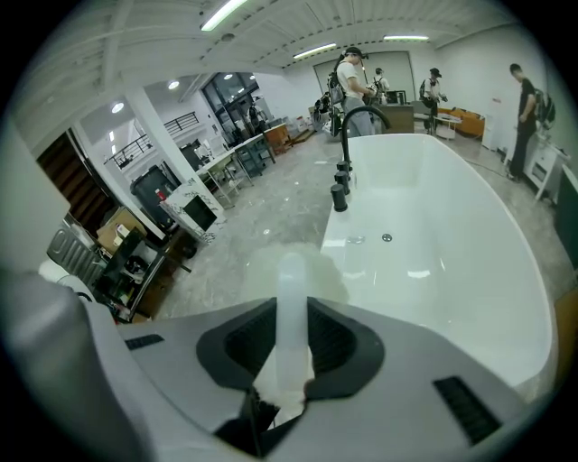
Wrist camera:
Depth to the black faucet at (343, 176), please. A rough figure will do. about 0.45 meters
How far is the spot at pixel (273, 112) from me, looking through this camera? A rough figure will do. about 4.59 meters
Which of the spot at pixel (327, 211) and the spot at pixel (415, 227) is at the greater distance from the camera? the spot at pixel (327, 211)
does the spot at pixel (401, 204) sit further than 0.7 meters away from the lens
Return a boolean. true
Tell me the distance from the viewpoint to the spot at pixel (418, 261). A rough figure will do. about 0.60 meters
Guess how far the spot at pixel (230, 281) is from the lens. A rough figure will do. about 1.15 meters
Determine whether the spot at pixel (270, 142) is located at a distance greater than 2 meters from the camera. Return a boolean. true
